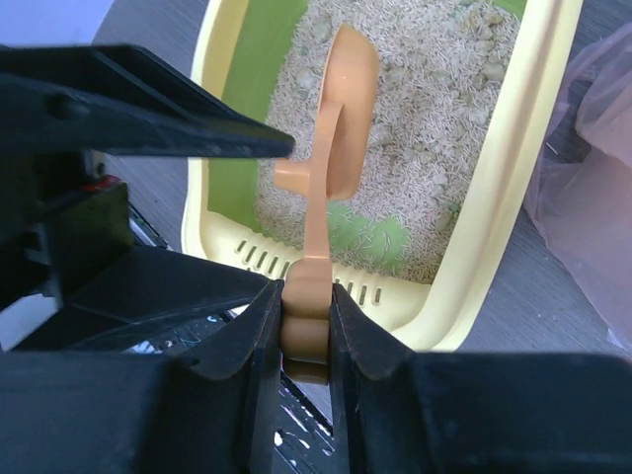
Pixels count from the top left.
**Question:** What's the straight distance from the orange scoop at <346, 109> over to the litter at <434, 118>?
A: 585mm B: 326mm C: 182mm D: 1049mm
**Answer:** C

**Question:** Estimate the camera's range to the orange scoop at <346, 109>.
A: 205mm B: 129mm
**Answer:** A

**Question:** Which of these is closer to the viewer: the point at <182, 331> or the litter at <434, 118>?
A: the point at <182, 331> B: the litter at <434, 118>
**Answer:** B

